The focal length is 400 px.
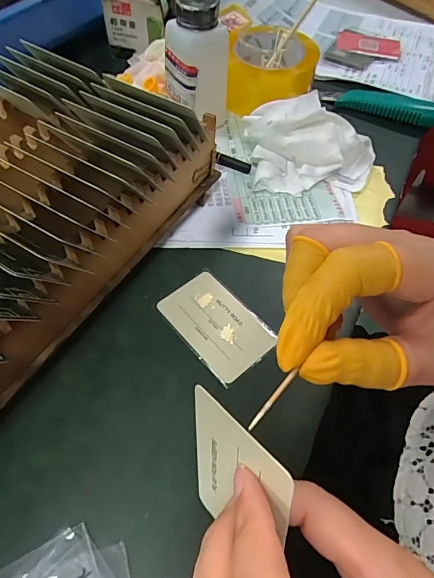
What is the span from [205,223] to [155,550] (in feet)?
0.81

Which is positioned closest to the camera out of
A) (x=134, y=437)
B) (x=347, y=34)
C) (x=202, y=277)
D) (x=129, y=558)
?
(x=129, y=558)

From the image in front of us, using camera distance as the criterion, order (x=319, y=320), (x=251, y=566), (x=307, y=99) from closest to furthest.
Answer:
1. (x=251, y=566)
2. (x=319, y=320)
3. (x=307, y=99)

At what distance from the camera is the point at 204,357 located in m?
0.30

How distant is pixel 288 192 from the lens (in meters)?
0.39

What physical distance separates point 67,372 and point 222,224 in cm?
18.0

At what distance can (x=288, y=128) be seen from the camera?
1.256 ft

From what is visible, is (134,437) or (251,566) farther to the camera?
(134,437)

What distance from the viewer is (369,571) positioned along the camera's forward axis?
14.9 centimetres

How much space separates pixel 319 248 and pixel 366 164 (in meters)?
0.29

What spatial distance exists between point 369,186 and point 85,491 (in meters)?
0.36

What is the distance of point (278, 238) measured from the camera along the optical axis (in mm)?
363

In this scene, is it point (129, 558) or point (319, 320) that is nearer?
point (319, 320)

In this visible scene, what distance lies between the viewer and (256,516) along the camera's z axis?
13.9cm

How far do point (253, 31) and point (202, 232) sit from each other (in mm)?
258

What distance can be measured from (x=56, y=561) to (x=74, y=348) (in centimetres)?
12.6

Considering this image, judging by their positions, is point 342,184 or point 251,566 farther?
point 342,184

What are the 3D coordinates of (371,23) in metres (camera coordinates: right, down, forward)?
(0.229, -0.395, 0.591)

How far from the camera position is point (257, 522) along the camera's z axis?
0.451 feet

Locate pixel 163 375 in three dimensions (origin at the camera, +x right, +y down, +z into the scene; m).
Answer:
(-0.038, 0.060, 0.287)

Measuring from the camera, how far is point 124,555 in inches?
9.02

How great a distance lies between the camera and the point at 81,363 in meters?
0.29

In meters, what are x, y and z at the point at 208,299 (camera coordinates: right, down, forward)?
(-0.007, 0.008, 0.325)
